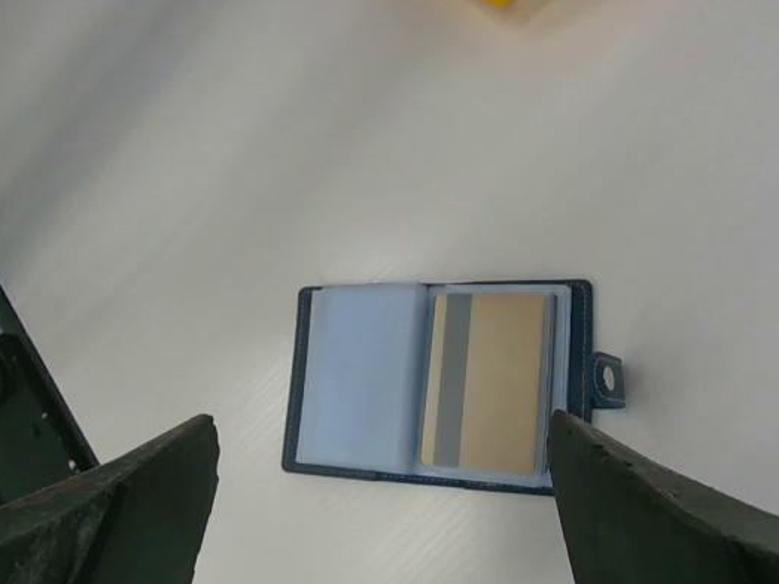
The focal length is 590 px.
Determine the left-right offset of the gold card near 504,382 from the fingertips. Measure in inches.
2.1 inches to the right
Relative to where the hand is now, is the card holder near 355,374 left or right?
Left
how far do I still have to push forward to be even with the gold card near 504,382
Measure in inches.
About 3.4 inches
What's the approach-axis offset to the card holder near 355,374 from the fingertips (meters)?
About 0.107 meters
